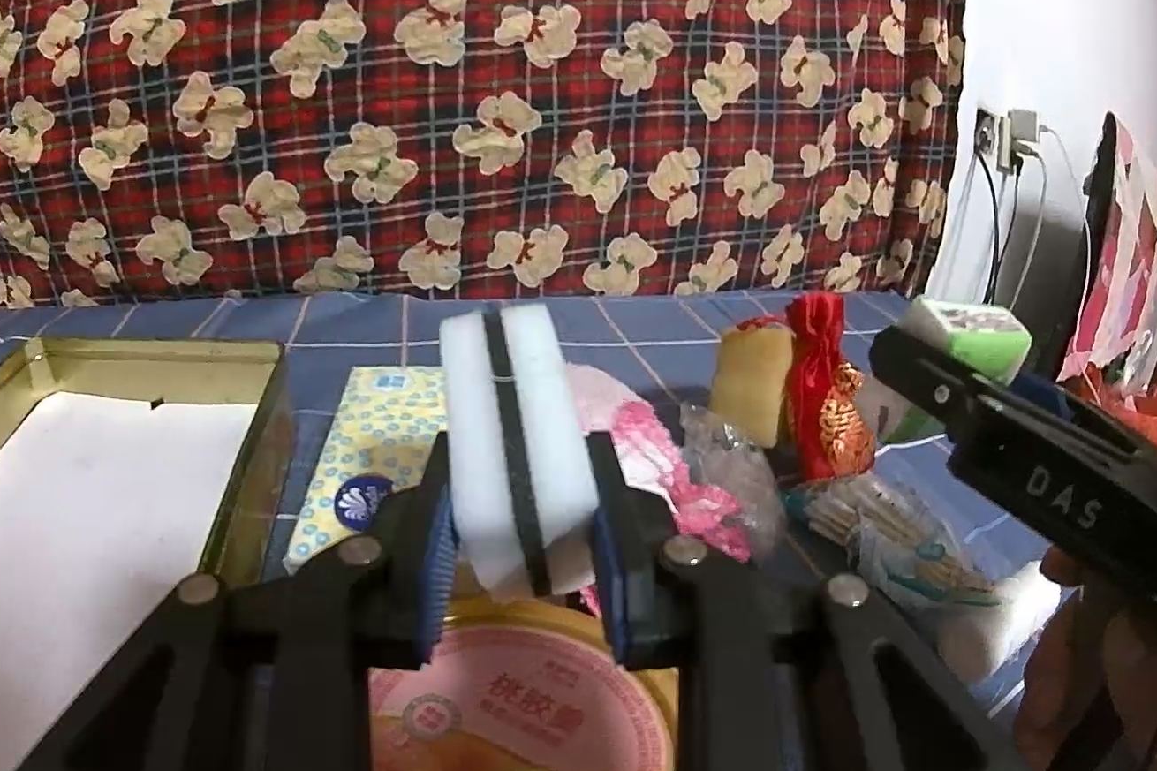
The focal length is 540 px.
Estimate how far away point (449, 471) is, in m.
0.101
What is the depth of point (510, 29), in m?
0.405
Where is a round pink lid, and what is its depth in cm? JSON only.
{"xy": [521, 724], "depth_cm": 9.9}
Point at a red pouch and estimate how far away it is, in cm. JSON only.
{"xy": [826, 397], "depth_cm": 24.9}
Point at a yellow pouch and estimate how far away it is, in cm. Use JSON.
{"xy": [755, 384], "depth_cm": 27.0}
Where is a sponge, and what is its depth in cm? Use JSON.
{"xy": [517, 442], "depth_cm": 10.2}
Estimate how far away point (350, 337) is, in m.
0.400
